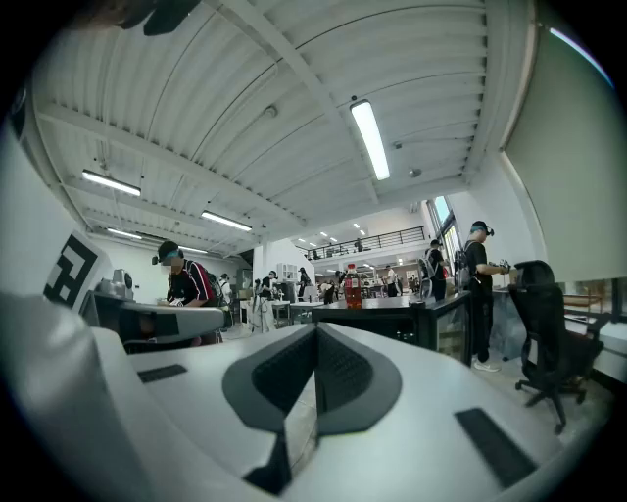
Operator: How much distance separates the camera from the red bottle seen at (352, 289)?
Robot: 0.53 metres
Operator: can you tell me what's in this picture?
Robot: it's a fisheye view past a gripper into a big white workshop-like room, with several people standing around at tables, some wearing headgear, and a black office chair on the right.
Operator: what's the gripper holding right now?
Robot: nothing that i can see
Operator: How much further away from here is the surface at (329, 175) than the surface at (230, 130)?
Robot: 0.95 metres
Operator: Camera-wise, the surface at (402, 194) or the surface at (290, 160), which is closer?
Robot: The surface at (290, 160)
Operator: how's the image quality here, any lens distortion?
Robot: yeah, it's a wide fisheye view with curved lines and dark corners, and the far background is a bit soft.
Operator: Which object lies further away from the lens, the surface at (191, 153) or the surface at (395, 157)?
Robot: The surface at (395, 157)
